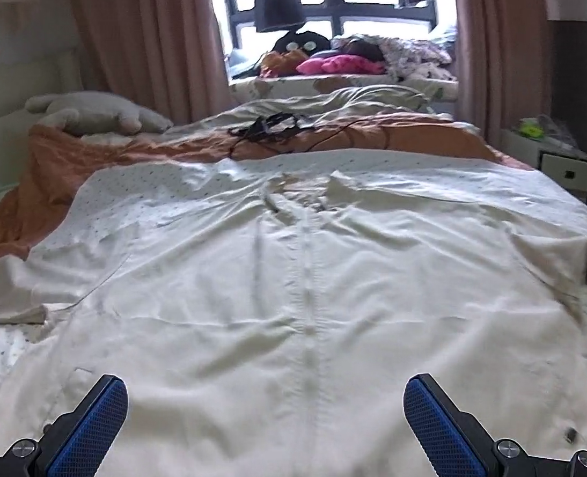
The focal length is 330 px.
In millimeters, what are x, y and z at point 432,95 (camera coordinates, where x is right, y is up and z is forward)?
(734, 769, 1532)

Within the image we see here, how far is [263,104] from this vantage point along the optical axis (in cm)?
129.2

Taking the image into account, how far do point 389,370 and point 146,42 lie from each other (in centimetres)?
175.1

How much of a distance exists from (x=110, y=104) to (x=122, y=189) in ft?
1.716

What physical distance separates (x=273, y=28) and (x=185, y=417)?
6.756 ft

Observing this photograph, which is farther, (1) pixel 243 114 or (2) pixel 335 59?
(2) pixel 335 59

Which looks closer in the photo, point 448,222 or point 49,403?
point 49,403

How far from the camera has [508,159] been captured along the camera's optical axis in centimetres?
89.7

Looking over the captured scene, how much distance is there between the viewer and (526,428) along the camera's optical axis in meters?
0.189

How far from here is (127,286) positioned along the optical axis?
0.424 metres

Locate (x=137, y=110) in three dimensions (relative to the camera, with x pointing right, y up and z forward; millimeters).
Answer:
(-610, 537, 1169)

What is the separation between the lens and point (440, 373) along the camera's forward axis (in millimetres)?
243

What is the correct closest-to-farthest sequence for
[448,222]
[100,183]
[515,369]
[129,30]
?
[515,369] < [448,222] < [100,183] < [129,30]

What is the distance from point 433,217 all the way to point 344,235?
0.174m

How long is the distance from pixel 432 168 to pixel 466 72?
1.039 metres

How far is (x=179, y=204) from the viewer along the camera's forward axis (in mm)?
722

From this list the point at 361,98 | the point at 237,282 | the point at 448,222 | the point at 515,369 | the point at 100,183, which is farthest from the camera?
the point at 361,98

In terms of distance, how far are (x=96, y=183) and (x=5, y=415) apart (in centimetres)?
72.1

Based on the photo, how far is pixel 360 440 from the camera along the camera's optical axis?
0.640 ft

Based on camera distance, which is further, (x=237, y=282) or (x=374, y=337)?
(x=237, y=282)

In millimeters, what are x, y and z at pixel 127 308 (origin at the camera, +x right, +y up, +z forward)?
(-212, -85, 382)

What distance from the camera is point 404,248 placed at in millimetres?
460

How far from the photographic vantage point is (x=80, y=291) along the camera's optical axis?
43.1cm
